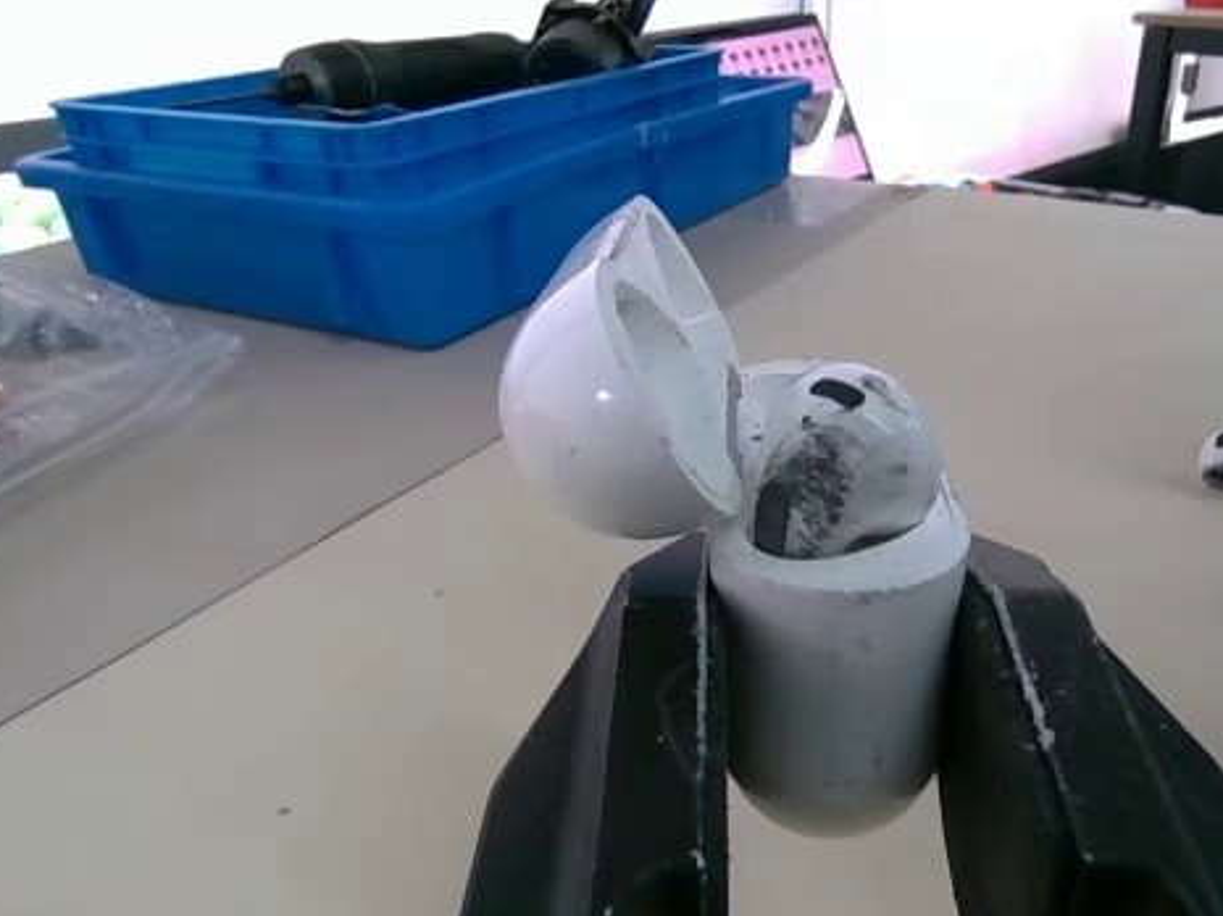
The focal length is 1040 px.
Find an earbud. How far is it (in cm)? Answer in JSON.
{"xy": [848, 475], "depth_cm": 7.3}
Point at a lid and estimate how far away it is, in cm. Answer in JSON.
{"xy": [619, 382], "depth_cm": 6.7}
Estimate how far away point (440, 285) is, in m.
0.391
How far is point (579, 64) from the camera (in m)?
0.520
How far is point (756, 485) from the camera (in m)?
0.075
